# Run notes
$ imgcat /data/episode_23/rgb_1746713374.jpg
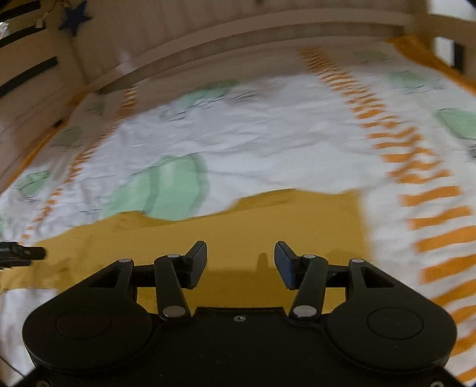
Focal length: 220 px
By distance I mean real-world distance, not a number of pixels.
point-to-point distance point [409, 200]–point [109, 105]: 1210 mm.
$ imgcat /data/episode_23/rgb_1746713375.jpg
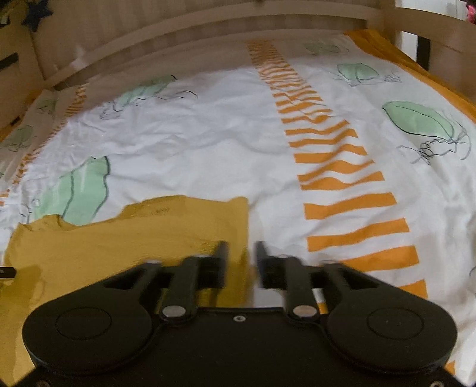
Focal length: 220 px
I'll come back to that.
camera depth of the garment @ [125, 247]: 202 mm.
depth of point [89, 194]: 294 mm.
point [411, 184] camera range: 194 mm.
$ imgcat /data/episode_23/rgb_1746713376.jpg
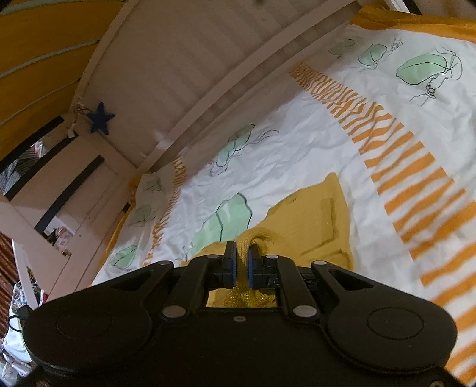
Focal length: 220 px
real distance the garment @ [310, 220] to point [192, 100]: 1139 mm.
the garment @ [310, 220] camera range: 329 mm.
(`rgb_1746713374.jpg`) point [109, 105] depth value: 918 mm.
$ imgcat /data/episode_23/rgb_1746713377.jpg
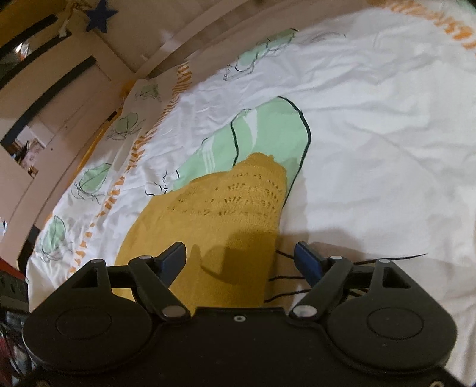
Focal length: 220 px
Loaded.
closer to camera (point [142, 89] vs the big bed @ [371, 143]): The big bed @ [371, 143].
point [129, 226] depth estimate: 358 mm.
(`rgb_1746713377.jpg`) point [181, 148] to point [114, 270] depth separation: 353 mm.
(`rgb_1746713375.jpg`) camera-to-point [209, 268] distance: 94 mm.
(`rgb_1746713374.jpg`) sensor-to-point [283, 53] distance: 760 mm.
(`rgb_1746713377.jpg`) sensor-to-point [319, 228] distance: 152 mm.
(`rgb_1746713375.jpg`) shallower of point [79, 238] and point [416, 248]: Point [416, 248].
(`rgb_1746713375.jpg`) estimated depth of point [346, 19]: 668 mm.
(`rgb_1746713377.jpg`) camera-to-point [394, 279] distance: 70 mm.
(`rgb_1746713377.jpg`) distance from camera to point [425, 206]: 108 mm.
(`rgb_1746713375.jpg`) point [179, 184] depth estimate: 266 mm.
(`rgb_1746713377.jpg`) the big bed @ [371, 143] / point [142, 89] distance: 1111 mm.
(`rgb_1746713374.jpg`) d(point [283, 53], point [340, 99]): 523 mm.
